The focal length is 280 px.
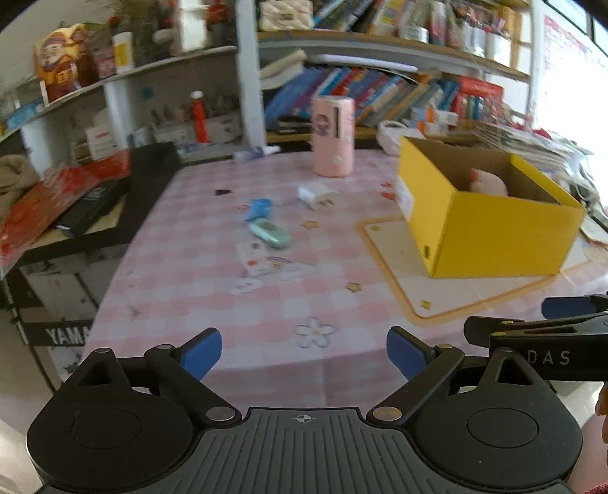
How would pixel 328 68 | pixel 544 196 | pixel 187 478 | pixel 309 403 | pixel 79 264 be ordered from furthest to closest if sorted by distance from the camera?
pixel 79 264, pixel 328 68, pixel 544 196, pixel 309 403, pixel 187 478

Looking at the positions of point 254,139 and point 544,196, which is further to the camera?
point 254,139

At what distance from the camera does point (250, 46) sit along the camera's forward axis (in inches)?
20.63

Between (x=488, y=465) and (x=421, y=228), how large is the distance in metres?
0.35

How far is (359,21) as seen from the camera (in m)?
0.58

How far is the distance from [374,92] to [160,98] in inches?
28.55

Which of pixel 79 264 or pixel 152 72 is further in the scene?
pixel 79 264

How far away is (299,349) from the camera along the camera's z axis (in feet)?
0.86

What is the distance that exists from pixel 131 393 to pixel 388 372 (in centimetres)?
23.3

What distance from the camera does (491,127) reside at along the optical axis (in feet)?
2.11

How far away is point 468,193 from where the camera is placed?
9.97 inches

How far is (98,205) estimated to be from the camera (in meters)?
0.45

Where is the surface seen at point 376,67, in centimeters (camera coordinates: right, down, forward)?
(20.6, -56.8, 66.8)

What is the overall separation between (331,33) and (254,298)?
67.1 cm

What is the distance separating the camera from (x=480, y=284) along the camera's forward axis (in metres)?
0.32

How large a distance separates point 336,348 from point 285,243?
0.17m

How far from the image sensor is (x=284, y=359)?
0.25 m

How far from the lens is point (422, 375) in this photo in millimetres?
75

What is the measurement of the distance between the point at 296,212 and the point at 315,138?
0.634 feet

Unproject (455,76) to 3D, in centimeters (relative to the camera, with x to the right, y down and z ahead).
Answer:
(52.8, -65.2, 73.7)

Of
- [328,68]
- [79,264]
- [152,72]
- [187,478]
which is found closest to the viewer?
[187,478]

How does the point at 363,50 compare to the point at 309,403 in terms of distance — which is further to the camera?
the point at 363,50

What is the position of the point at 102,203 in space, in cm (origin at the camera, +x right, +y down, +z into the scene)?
(-41.2, -12.1, 46.1)
